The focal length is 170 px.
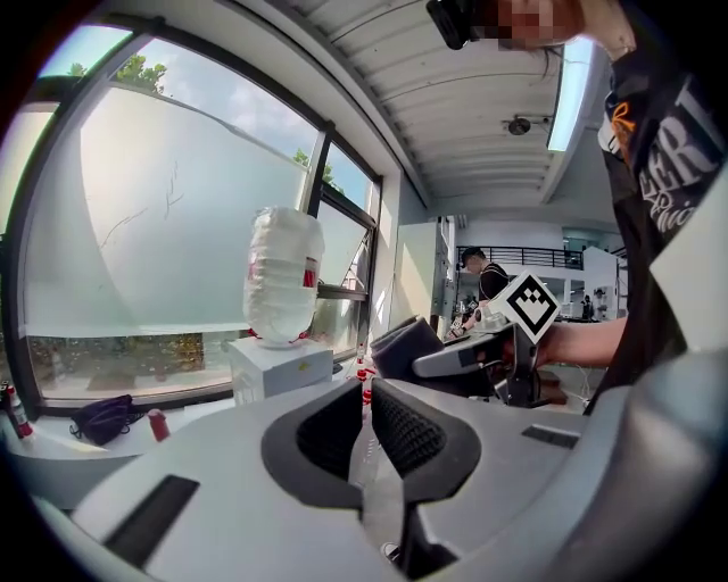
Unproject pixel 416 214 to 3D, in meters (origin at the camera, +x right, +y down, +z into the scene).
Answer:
(0.711, -1.117, 2.279)

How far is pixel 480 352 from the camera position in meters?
0.171

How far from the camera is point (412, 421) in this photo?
0.217 ft

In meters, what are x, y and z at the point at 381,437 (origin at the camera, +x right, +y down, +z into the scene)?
(0.009, 0.091, 0.089)

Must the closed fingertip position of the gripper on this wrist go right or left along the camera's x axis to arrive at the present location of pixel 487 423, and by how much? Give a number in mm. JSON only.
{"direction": "right", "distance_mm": 39}

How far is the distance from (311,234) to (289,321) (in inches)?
11.80

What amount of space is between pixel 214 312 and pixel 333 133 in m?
1.779

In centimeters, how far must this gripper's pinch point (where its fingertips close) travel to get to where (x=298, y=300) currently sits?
48.5

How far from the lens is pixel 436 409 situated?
6.5 cm

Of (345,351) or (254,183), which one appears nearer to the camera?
(254,183)

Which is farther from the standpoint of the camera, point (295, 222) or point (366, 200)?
point (366, 200)

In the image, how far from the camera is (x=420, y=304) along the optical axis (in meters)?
1.607

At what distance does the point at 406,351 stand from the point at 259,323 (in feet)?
1.550

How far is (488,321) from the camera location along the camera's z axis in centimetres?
19.0

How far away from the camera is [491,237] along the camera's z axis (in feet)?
17.663

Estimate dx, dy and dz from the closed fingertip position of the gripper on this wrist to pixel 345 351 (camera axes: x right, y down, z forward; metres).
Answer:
(-0.236, 0.574, 1.641)

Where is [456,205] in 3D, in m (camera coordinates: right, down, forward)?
(1.472, -1.436, 2.464)

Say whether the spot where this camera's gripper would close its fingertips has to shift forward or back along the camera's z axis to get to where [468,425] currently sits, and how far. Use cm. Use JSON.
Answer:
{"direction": "back", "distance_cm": 5.9}

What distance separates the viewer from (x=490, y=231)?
539.0 cm

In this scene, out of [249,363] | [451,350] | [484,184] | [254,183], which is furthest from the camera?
[484,184]

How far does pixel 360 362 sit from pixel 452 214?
2.613 meters

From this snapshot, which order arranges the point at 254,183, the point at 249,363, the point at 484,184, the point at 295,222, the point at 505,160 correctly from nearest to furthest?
the point at 249,363, the point at 295,222, the point at 254,183, the point at 505,160, the point at 484,184

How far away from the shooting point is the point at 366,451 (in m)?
0.624

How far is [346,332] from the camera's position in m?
1.925

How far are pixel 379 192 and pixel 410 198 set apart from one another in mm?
437

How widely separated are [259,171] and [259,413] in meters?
1.352
